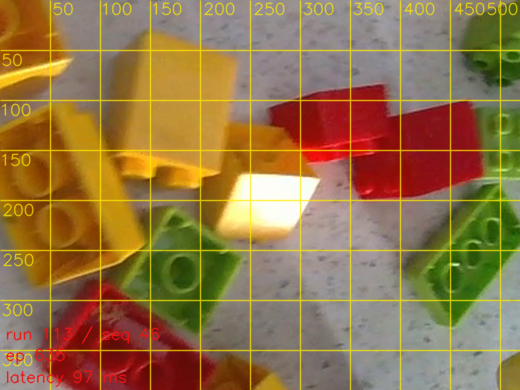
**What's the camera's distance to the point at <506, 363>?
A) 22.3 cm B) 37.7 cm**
A)

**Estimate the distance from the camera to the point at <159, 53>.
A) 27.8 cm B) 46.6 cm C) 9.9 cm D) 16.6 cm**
D)

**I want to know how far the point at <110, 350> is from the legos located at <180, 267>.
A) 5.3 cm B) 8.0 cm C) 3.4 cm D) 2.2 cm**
C)

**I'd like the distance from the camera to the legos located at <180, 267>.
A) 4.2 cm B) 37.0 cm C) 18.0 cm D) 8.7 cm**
C)

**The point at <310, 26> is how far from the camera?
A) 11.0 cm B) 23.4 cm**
B)

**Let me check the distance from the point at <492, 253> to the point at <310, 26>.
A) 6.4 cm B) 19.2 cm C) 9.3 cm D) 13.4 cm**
D)

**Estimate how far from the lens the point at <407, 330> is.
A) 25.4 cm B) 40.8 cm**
A)

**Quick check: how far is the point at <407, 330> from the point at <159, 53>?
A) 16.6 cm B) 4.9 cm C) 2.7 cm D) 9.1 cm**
A)

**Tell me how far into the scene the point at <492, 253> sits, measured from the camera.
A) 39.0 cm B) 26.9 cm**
B)

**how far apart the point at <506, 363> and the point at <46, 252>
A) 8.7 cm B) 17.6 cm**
B)

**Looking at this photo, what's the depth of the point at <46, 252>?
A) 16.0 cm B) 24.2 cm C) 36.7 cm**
A)

